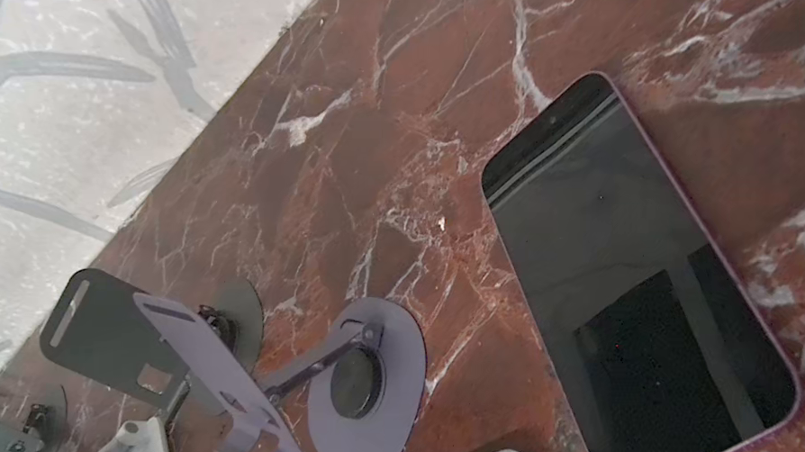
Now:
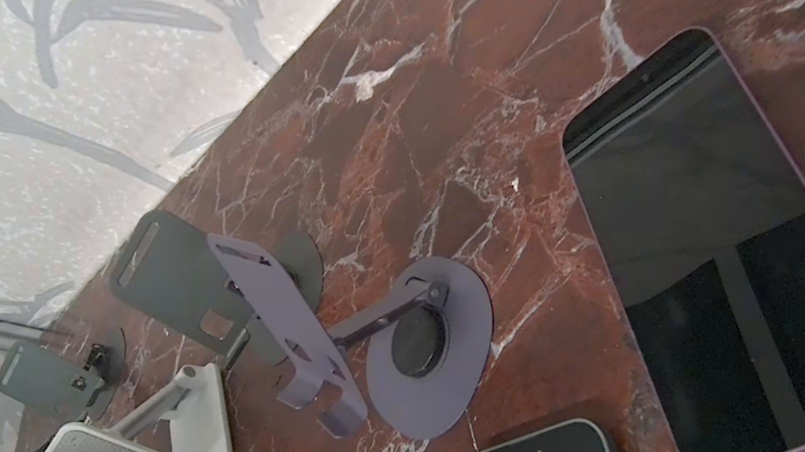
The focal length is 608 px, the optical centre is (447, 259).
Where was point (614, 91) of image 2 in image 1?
[527, 132]
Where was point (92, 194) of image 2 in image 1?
[27, 250]
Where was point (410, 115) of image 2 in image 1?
[341, 159]
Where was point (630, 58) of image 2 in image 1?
[540, 100]
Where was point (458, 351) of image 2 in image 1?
[394, 390]
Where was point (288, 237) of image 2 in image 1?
[228, 284]
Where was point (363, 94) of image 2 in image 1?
[296, 139]
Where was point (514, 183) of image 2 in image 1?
[440, 222]
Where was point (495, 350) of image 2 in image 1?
[429, 387]
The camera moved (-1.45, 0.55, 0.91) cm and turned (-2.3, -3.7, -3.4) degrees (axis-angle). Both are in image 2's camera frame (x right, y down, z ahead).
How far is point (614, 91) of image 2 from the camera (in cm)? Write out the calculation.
Same point in image 1: (527, 132)
Lens distortion: small, but non-square pixels can throw off triangulation
Depth by eye ≈ 25.3 cm
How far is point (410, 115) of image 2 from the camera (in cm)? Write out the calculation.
Same point in image 1: (341, 159)
Lens distortion: small, but non-square pixels can throw off triangulation
Depth by eye ≈ 36.8 cm
